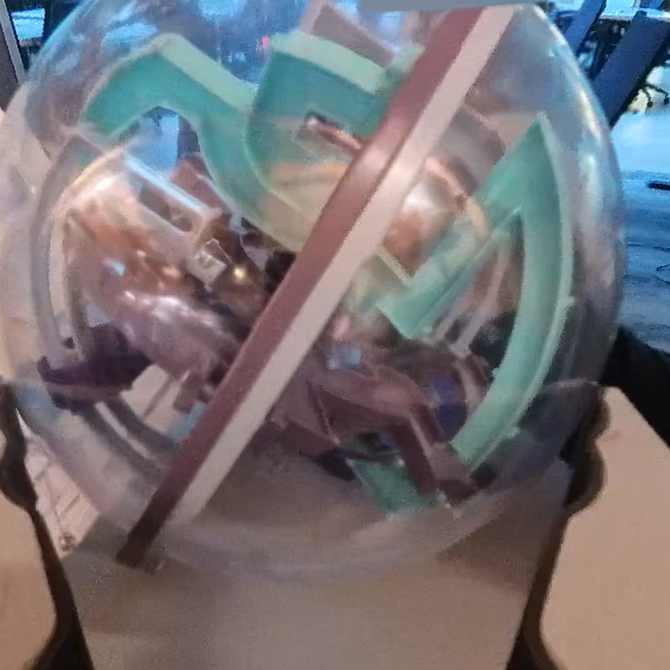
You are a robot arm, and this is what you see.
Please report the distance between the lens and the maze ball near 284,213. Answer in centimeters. 10.0 cm
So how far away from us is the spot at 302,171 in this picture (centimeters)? 10.2 cm
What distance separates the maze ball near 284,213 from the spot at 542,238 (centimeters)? 4.5 cm
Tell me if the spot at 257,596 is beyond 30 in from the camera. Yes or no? no
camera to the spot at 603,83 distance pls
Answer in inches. 88.5 in
